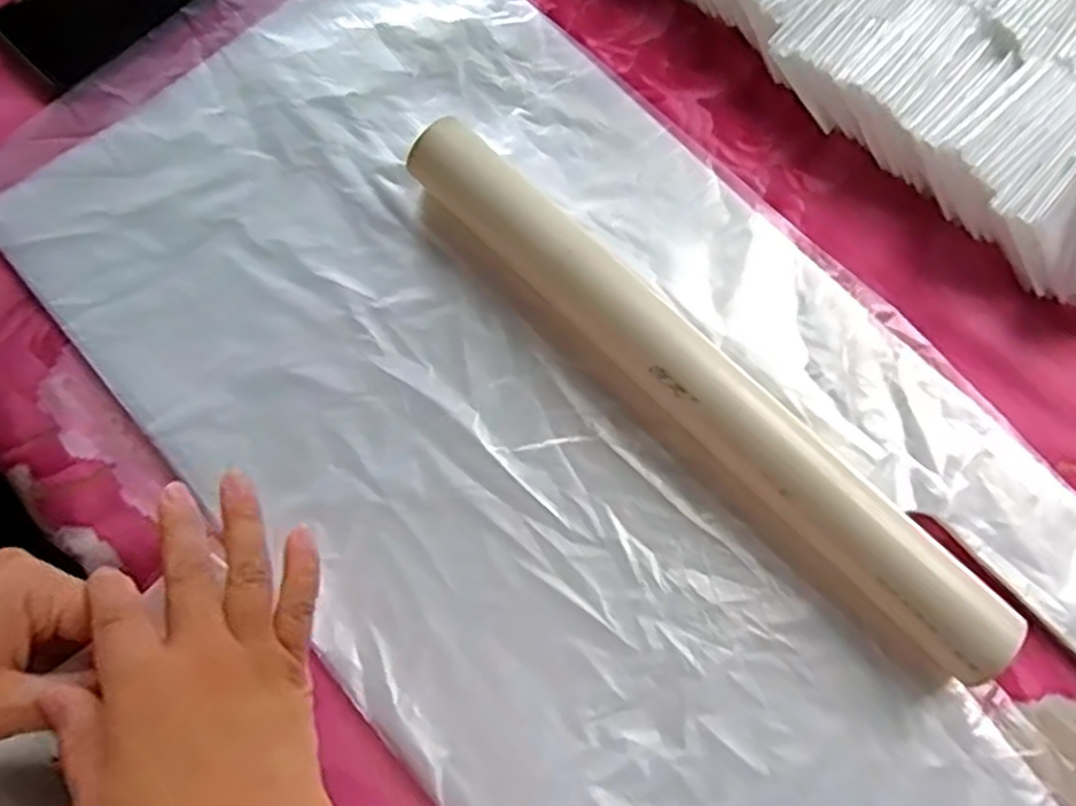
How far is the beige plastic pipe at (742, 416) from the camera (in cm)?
39.1
